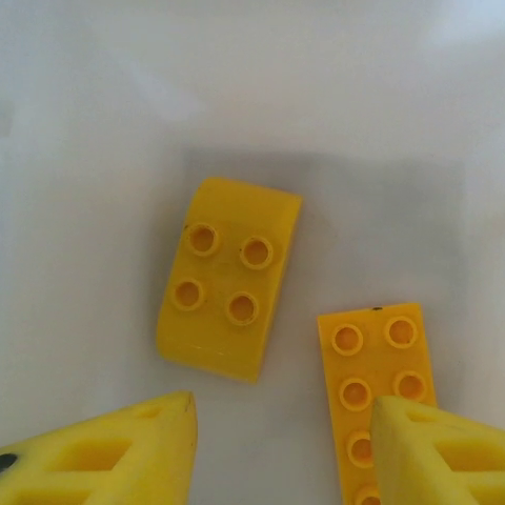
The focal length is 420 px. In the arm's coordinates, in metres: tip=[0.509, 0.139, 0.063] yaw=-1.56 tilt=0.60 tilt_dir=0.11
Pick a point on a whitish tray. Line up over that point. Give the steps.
Whitish tray: pixel (51, 126)
Spot straight below the gripper: (294, 386)
Gap right in the picture ≈ -0.089 m
Gap up in the picture ≈ 0.093 m
Picture right, in the arm's axes = (cos(yaw), sin(yaw)) = (cos(-1.56), sin(-1.56)) = (0.011, -1.000)
Picture up, in the arm's axes = (-sin(yaw), cos(yaw)) = (1.000, 0.011)
Move = gap right × picture right + gap up × picture up = -0.089 × (0.011, -1.000) + 0.093 × (1.000, 0.011) = (0.092, 0.090) m
Target = tip + move = (0.509, 0.139) + (0.092, 0.090) = (0.601, 0.229) m
Length of the move = √(0.092² + 0.090²) = 0.129 m
Already lined up (within 0.02 m)? 0.129 ≥ 0.02, so no
